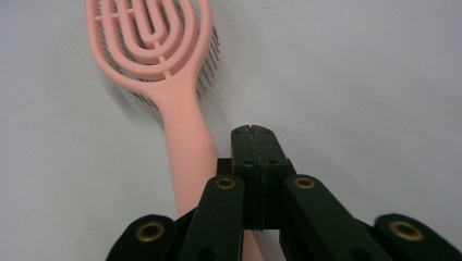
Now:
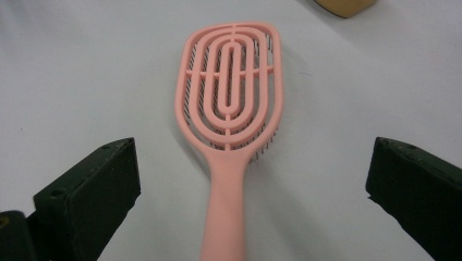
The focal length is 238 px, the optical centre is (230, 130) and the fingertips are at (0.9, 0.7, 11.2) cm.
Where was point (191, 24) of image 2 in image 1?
out of view
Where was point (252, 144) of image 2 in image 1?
[191, 59]
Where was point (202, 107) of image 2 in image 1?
[125, 47]
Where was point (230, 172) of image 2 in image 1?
[179, 95]
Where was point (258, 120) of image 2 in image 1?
[189, 33]
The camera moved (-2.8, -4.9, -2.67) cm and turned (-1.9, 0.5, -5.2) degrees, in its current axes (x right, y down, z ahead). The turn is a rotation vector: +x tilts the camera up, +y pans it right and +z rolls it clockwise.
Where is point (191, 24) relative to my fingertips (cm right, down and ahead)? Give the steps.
Match in image 1: out of view, so can't triangulate
Depth by eye ≈ 23.2 cm
Right of the camera = (x - centre x) × depth / focal length = (191 - 230) × 23.2 / 238 = -3.8 cm
Down from the camera = (y - centre y) × depth / focal length = (24 - 130) × 23.2 / 238 = -10.3 cm
From the fingertips = (right, down, depth) - fingertips = (-3.8, -10.3, 23.2) - (0.9, 0.7, 11.2) = (-4.7, -11.0, 12.0) cm
Between the fingers? no
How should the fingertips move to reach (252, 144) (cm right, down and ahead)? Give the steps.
Match in image 1: (191, 59)
Lens distortion: small
With the camera's turn undone = (191, 59) rotated by (1.9, -0.5, 5.2) degrees = (195, 47)
Shift in y = 47 - 144 = -97 px
Pixels from centre = 47 - 130 = -83 px
Depth = (focal length × move down - pixels from centre × move ahead) / shift = (238 × (-4.9) - (-83) × (-2.67)) / (-97) = (-1166.2 - 221.61) / (-97) = -1387.81 / (-97) = 14.3 cm
Right of the camera = (x - centre x) × depth / focal length = (252 - 230) × 14.3 / 238 = 1.3 cm
Down from the camera = (y - centre y) × depth / focal length = (144 - 130) × 14.3 / 238 = 0.8 cm
From the fingertips = (right, down, depth) - fingertips = (1.3, 0.8, 14.3) - (0.9, 0.7, 11.2) = (0.4, 0.1, 3.1) cm
Between the fingers? no
